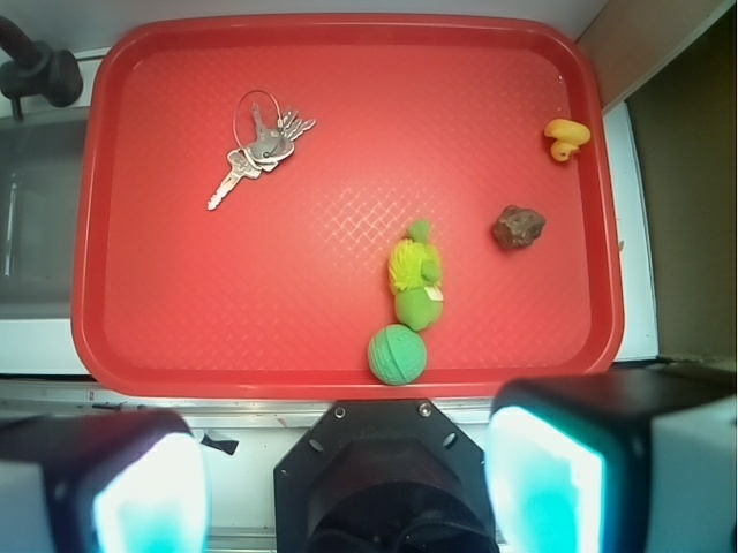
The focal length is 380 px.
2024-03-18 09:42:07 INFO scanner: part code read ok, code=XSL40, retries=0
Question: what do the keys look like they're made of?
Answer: metal

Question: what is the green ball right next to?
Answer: the green and yellow soft toy

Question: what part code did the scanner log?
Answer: XSL40

Question: What is the true 3D distance from the red tray at (127, 207) to the green ball at (396, 354)? Answer in millimetres. Reply in plain English.
Answer: Straight line: 235 millimetres.

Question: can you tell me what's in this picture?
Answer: a red tray seen from above with a bunch of keys, a small yellow duck, a brown rock, a green and yellow soft toy and a green ball on it, with parts of a gripper at the bottom.

Question: Give me the depth of the duck at (564, 138). Answer in millimetres. Reply in plain English.
Answer: It's 287 millimetres away.

Question: Give me the depth of the green ball at (396, 354). Answer in millimetres. Reply in plain English.
Answer: The camera is 251 millimetres from the green ball at (396, 354).

Question: At what distance from the camera does the red tray at (127, 207) appear? Answer in millimetres. Reply in plain English.
Answer: Its depth is about 292 millimetres.

